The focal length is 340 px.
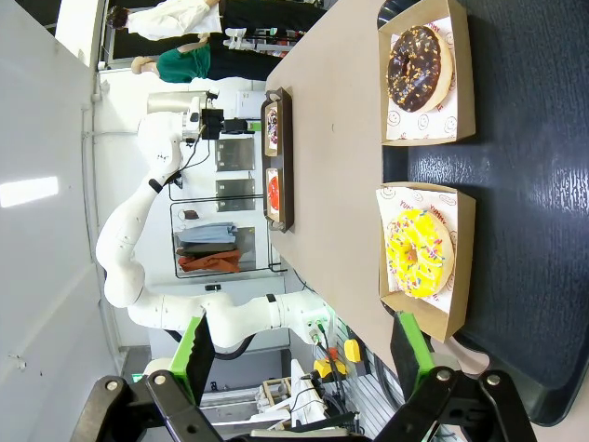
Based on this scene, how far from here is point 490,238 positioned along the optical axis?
26.3 cm

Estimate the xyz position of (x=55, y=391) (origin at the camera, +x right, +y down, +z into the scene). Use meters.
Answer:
(-2.011, 1.416, 2.055)

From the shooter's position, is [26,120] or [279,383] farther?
[279,383]

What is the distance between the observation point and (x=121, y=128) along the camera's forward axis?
12.546 ft

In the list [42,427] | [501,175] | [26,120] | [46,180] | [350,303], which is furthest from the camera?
[46,180]

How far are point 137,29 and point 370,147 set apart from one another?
7.416 feet

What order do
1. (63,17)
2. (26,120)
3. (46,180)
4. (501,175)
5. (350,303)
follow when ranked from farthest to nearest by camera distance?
(63,17), (46,180), (26,120), (350,303), (501,175)

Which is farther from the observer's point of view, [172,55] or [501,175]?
[172,55]

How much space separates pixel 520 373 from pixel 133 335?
15.798 feet

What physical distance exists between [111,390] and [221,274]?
450.6 centimetres

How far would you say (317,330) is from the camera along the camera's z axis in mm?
1039

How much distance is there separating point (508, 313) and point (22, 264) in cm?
285.2

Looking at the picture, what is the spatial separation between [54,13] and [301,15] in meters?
3.14

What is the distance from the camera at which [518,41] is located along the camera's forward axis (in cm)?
20.1

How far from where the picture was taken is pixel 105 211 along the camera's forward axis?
12.870 ft

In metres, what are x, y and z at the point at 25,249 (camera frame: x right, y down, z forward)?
(-2.101, 0.212, 2.033)

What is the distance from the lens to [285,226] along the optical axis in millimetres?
878

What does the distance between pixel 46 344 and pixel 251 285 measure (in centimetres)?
284.7

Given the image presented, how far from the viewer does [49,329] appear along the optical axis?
2.25 m

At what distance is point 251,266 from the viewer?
181.71 inches

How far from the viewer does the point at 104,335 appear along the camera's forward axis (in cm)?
363.3

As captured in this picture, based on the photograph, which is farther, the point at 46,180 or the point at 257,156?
the point at 257,156

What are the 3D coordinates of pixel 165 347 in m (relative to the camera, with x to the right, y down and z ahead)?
(-1.764, 1.717, 4.142)
